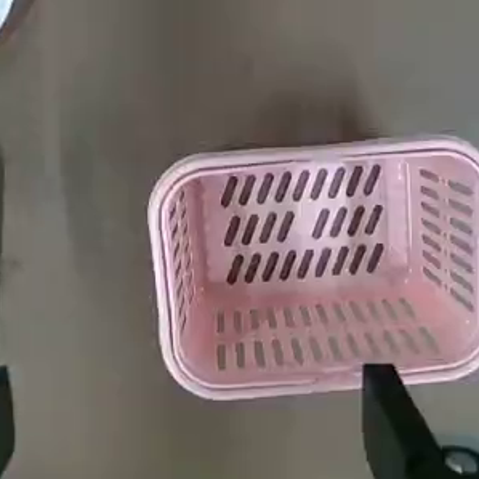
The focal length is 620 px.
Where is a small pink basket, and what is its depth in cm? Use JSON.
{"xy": [308, 263], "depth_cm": 64.5}
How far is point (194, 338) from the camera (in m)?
0.548
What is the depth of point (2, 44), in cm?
61.0
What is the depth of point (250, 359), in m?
0.540
